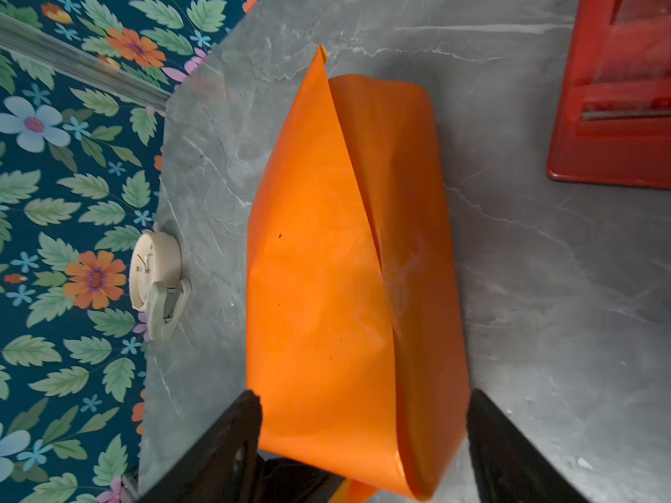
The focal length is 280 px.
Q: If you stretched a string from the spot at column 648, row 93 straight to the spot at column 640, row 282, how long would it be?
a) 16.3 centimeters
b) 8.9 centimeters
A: b
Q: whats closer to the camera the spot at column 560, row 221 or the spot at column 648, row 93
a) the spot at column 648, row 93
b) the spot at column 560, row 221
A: a
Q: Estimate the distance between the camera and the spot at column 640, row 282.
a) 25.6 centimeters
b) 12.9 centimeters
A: b
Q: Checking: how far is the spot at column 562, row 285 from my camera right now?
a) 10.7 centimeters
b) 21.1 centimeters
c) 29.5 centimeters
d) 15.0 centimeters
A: d
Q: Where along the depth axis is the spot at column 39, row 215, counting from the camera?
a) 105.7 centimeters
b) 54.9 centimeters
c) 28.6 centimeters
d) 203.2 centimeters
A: b
